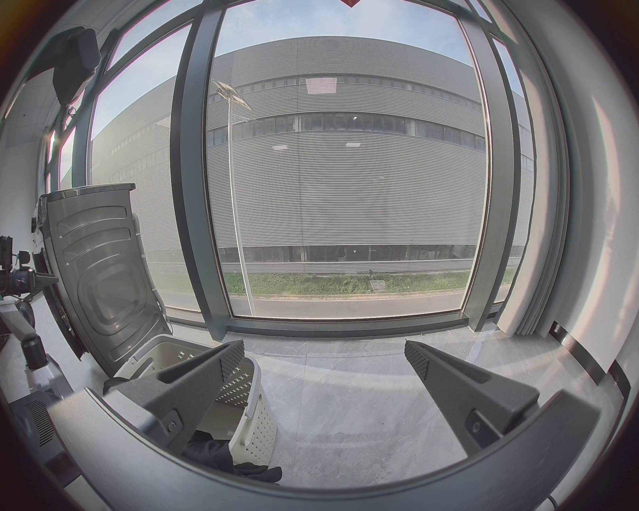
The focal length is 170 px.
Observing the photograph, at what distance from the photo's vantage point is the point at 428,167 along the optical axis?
64.9cm

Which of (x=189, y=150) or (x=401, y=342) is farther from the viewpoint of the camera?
(x=401, y=342)

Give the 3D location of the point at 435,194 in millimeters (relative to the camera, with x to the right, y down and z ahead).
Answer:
(538, -285, 687)

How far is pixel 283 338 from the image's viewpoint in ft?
2.814

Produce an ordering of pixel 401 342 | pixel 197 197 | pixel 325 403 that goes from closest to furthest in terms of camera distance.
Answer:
1. pixel 325 403
2. pixel 197 197
3. pixel 401 342

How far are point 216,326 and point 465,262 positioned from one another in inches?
54.66

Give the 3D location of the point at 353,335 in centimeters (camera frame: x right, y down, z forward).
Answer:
(17.9, 41.9, 84.6)

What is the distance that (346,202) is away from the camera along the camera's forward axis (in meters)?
0.717

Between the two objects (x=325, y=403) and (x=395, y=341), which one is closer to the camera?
(x=325, y=403)

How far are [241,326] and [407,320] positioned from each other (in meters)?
0.926

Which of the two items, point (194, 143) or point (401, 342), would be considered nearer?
point (194, 143)

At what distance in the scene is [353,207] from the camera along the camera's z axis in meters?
0.724

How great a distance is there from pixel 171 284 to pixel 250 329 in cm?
60.6

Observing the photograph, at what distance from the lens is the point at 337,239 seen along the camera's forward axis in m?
0.772

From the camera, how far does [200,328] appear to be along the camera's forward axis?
87.4 cm

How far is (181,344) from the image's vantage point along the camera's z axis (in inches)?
14.88

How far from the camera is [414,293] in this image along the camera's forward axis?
85.5cm

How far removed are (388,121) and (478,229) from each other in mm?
723

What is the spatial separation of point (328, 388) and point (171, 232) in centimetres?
108.4

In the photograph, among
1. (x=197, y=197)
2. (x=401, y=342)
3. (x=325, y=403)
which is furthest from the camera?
(x=401, y=342)

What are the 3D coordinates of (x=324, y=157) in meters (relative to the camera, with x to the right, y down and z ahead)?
(0.020, -0.408, 0.658)

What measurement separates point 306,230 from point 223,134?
0.587 meters

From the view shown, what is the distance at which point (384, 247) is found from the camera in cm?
77.7
